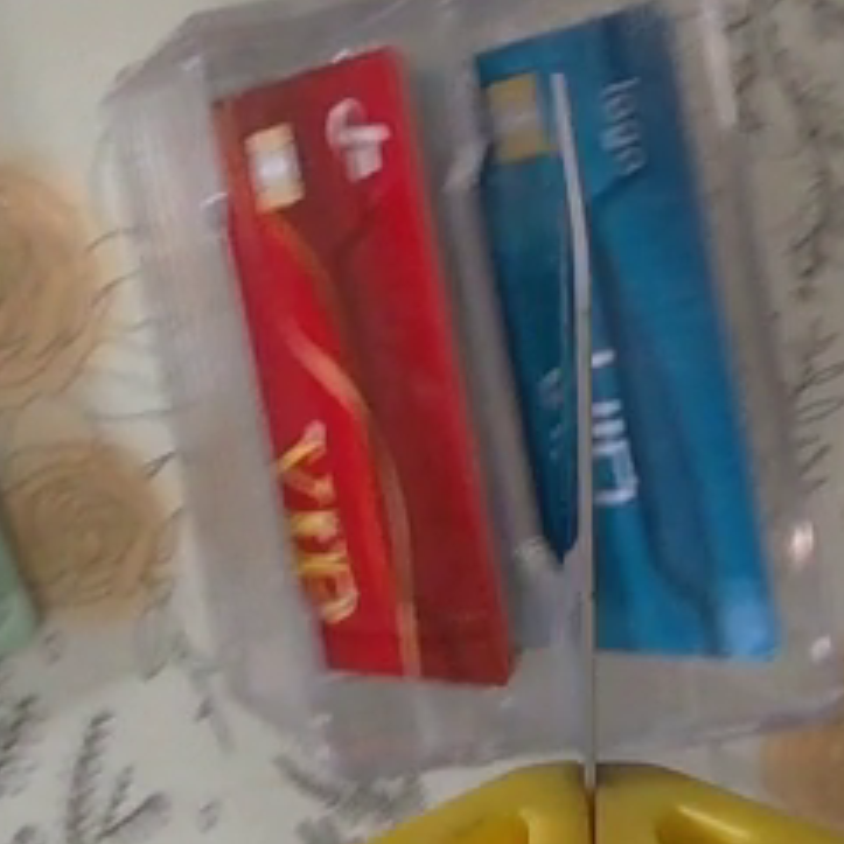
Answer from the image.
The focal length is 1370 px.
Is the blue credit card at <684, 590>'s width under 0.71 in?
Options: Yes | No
No
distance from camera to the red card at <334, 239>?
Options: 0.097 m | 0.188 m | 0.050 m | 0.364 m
0.188 m
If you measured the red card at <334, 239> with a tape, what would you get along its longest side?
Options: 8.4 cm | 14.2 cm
8.4 cm
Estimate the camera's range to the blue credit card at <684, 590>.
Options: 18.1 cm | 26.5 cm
18.1 cm
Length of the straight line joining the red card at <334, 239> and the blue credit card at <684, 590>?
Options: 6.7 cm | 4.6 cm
6.7 cm
